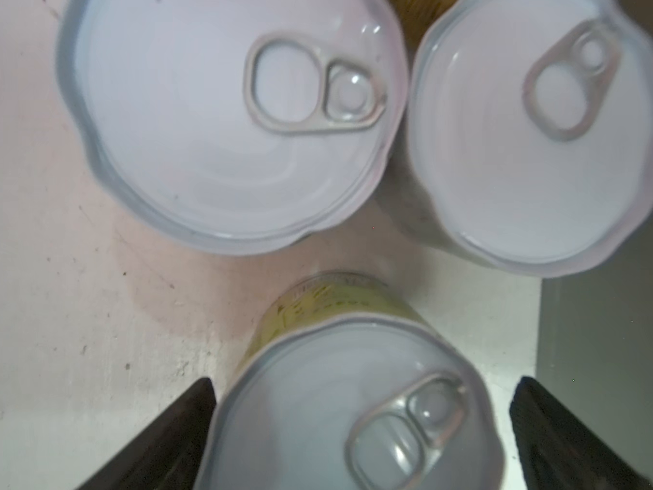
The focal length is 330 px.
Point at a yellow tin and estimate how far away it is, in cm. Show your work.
Location: (346, 437)
Opposite edges: (227, 390), (486, 390)
Size in pixels = 486 - 227 = 259 px
Physical size ≈ 6.2 cm
Distance = focal length * physical size / size in pixels = 330 * 6.2 / 259 = 7.9 cm
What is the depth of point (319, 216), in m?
0.078
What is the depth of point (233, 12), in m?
0.073
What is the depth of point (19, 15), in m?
0.119
